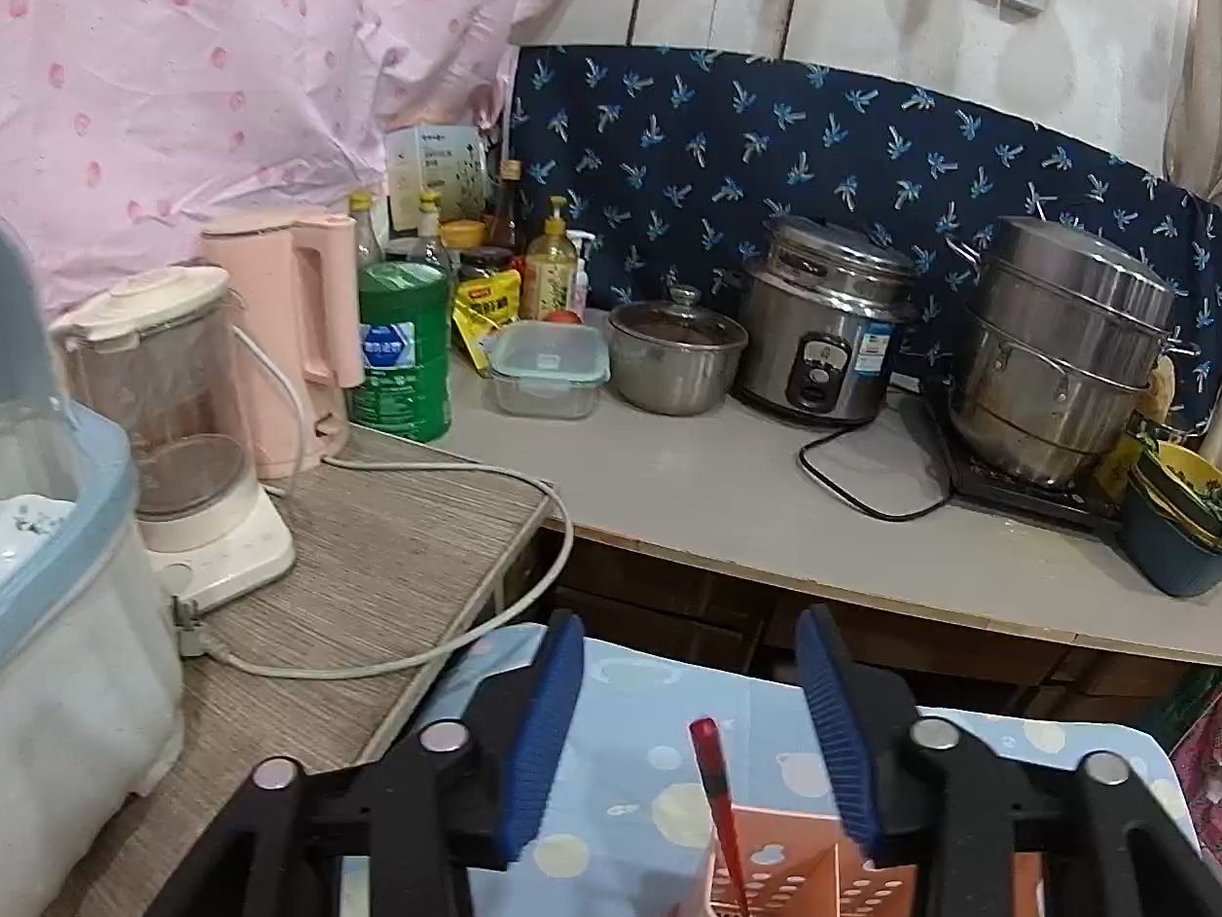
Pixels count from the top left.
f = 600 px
Check whether the width of the rice cooker is under 6 in.
No.

Please tell me the depth of the steel steamer pot @ x=1061, y=344 as seen from the camera. (in inches) A rough figure will do. Number only.
24

distance from camera to the rice cooker? (in inches) A rough figure will do. Number only.
29

